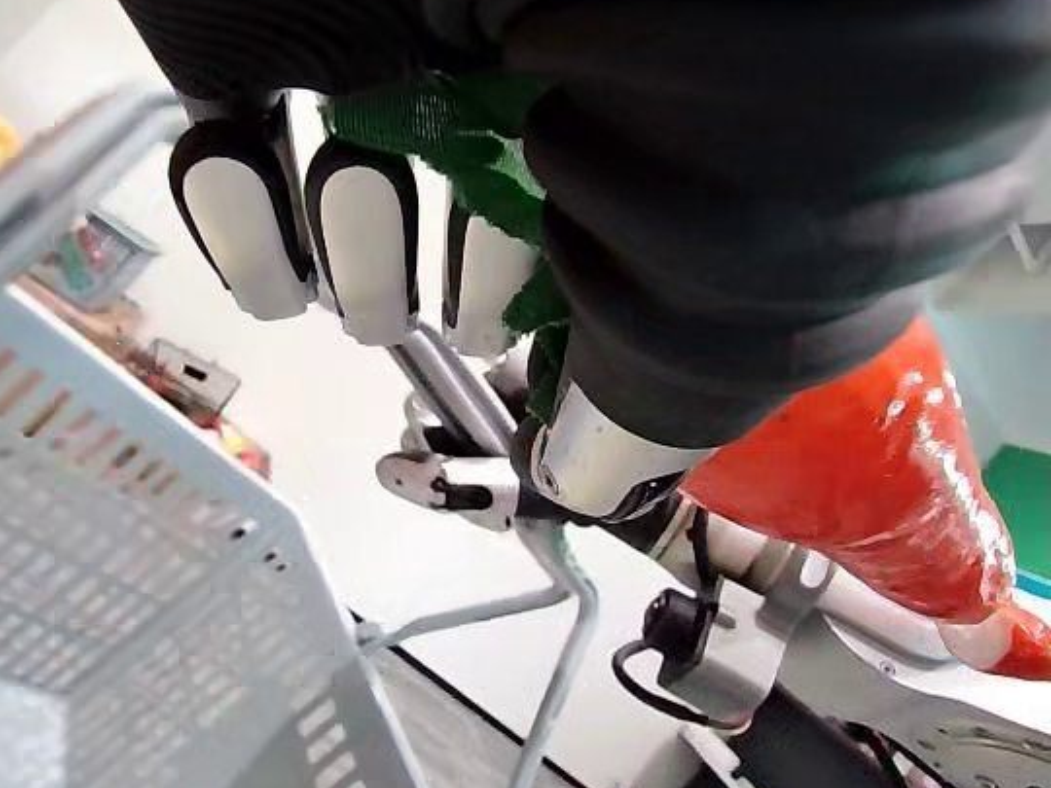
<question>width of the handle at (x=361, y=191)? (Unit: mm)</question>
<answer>18mm.</answer>
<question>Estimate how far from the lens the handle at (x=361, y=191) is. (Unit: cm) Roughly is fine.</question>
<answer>10cm.</answer>
